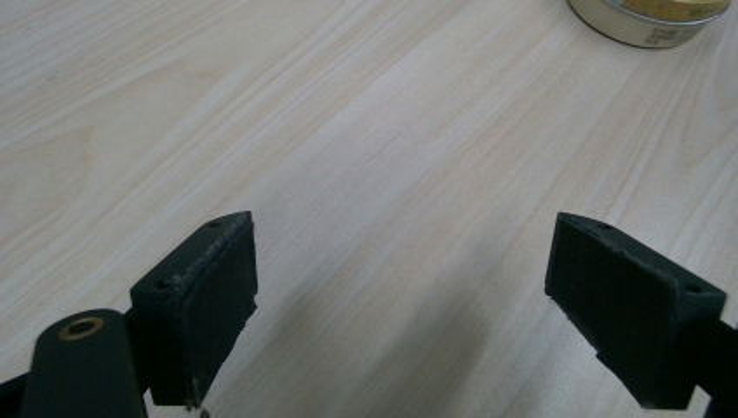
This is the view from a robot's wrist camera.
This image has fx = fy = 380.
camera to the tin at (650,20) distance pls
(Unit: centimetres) 16.3 cm from the camera.
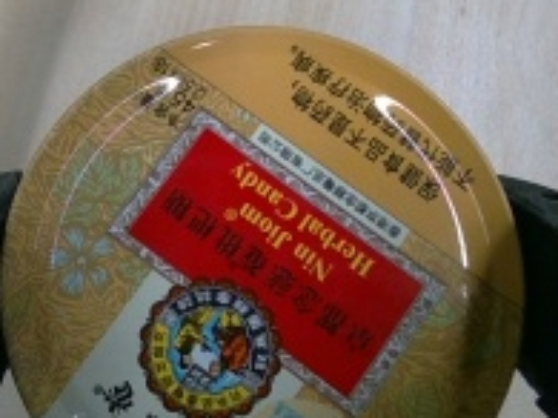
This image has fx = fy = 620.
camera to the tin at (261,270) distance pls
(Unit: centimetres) 7.7 cm from the camera.
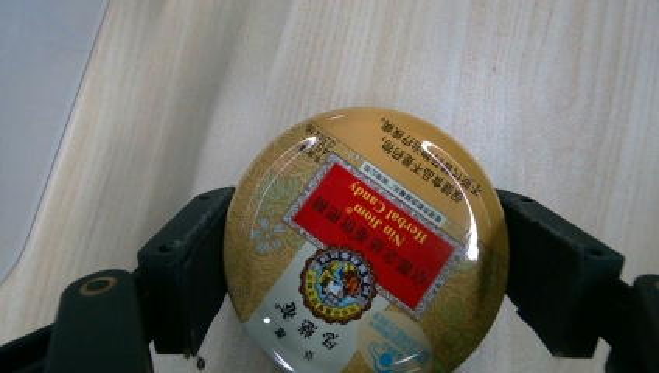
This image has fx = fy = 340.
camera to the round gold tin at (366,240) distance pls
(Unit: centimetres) 8.4 cm from the camera.
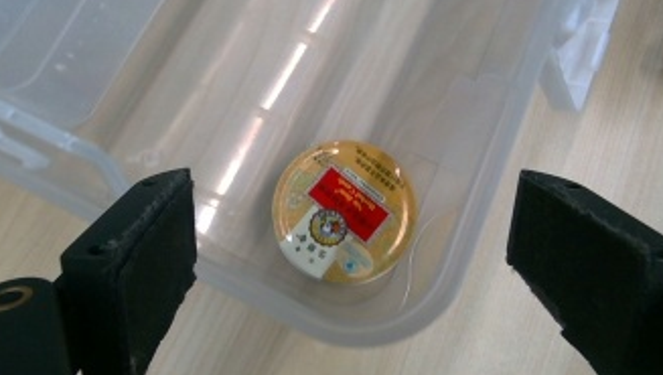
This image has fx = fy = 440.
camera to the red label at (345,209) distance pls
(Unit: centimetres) 21.4 cm from the camera.
